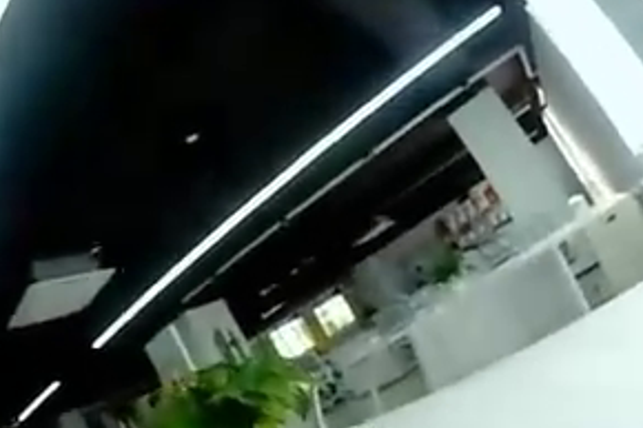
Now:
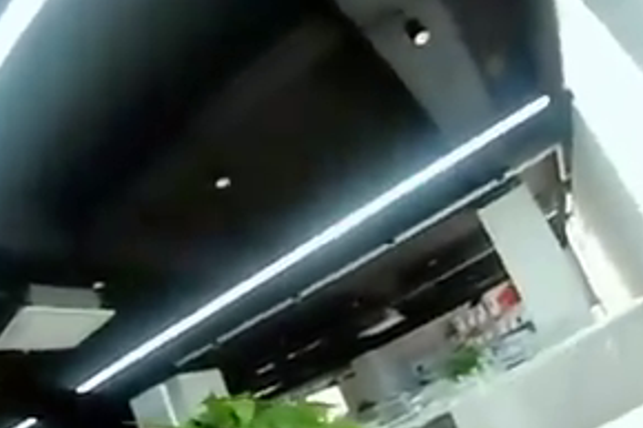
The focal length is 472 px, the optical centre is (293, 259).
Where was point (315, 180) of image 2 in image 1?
[281, 117]
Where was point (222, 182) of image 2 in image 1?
[192, 138]
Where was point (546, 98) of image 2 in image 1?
[497, 8]
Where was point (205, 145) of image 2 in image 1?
[171, 104]
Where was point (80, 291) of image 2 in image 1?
[80, 257]
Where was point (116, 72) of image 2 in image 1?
[75, 63]
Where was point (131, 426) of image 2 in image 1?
[150, 369]
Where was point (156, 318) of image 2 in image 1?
[155, 265]
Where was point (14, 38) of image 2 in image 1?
out of view
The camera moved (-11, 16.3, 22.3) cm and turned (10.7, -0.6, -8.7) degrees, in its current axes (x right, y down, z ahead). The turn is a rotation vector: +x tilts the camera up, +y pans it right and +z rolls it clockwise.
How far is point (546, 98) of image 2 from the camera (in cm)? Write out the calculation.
In image 1: (497, 8)
Lens distortion: too large to triangulate
Depth by eye ≈ 352.0 cm
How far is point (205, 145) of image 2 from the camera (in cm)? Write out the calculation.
In image 1: (171, 104)
Lens distortion: too large to triangulate
Depth by eye ≈ 285.3 cm
